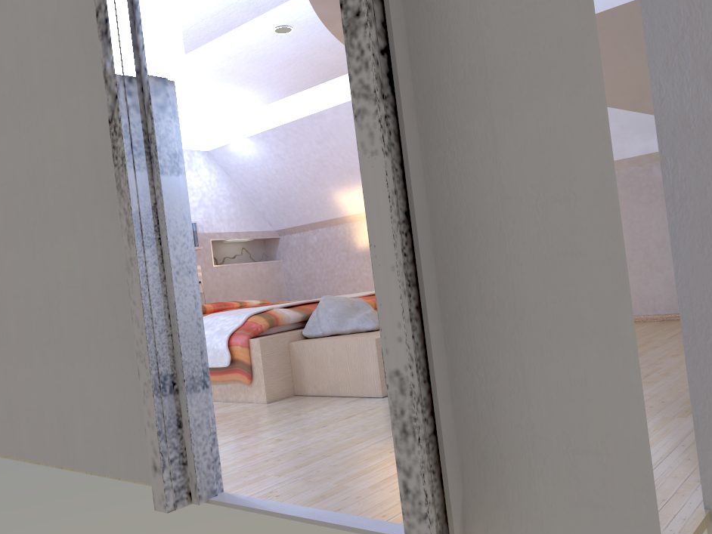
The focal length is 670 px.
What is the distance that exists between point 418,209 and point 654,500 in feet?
2.45

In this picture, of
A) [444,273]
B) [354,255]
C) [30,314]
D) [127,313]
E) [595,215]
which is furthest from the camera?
[354,255]

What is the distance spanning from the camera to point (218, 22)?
4370 millimetres

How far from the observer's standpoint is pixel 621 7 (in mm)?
4432

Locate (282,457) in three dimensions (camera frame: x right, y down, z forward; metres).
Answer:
(-0.27, 0.70, 2.45)

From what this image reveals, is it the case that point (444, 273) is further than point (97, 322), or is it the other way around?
point (97, 322)

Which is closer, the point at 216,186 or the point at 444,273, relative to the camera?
the point at 444,273

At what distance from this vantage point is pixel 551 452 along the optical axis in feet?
4.48

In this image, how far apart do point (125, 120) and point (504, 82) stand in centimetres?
118

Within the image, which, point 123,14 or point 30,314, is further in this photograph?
point 30,314

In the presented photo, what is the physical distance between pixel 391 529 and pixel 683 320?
0.84 m

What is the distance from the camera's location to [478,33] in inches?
55.7

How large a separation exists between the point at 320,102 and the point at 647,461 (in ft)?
17.4

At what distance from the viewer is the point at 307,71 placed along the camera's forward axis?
5.58 meters

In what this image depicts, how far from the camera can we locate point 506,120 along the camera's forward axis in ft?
4.54

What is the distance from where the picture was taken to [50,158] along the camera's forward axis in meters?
2.67

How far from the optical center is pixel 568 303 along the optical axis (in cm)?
132

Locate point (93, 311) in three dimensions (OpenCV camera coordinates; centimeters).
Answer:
(-99, 17, 253)

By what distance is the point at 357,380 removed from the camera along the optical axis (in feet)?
11.5

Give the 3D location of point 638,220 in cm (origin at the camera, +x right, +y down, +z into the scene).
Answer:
(225, -37, 532)

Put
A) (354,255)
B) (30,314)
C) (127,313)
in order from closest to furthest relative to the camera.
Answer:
(127,313) → (30,314) → (354,255)

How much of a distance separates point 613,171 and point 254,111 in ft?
18.7

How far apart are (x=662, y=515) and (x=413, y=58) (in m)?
1.18
